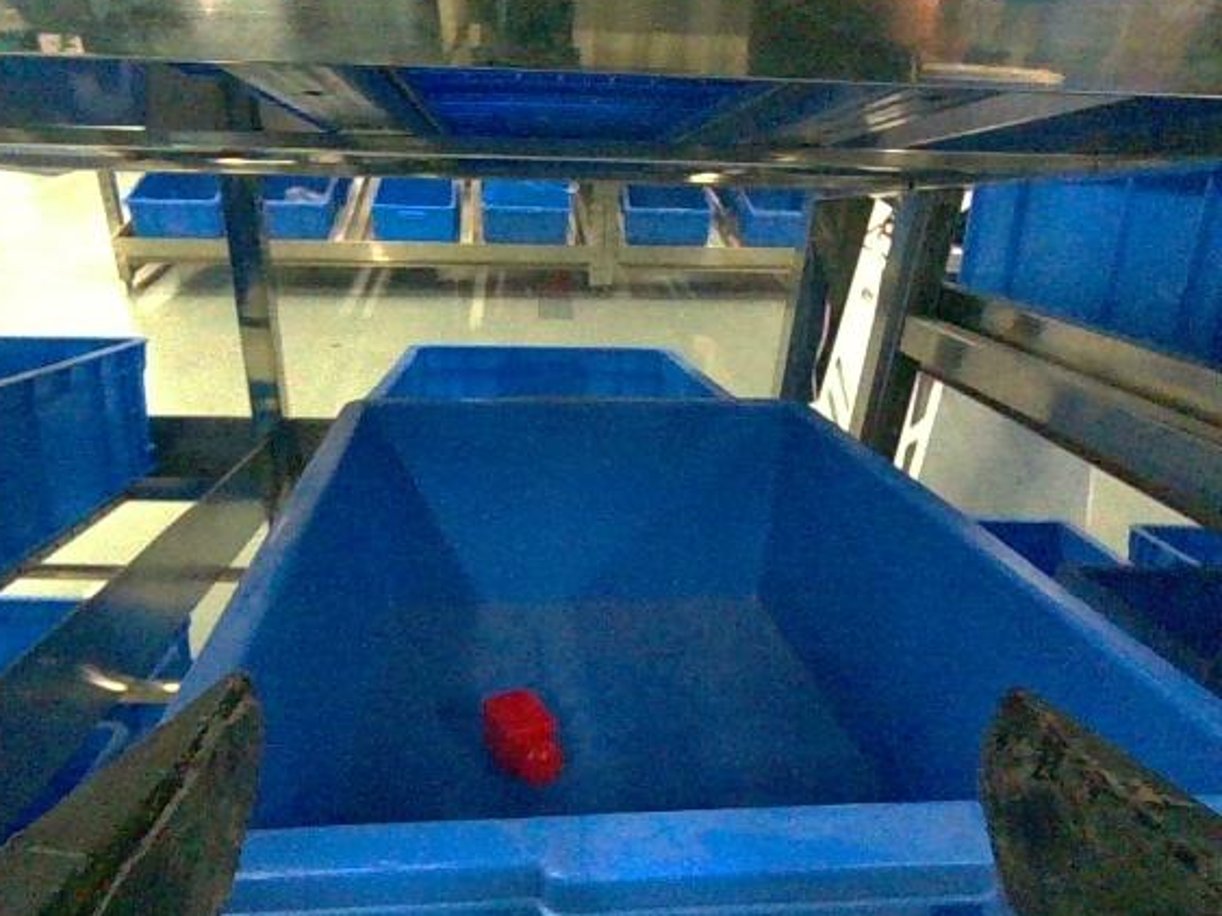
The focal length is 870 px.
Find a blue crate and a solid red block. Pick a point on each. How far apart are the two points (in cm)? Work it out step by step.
Blue crate: pixel (433, 372), depth ~ 106.9 cm
Solid red block: pixel (519, 728), depth ~ 50.0 cm
Offset in the image plane ~ 31.7 cm
Depth offset = 106.9 - 50.0 = 56.9 cm
Straight-line distance = sqrt(offset in the image plane**2 + depth offset**2) = sqrt(31.7**2 + 56.9**2) = 65.1 cm
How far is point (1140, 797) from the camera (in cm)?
7.9
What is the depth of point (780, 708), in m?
0.59
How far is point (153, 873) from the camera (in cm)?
7.6
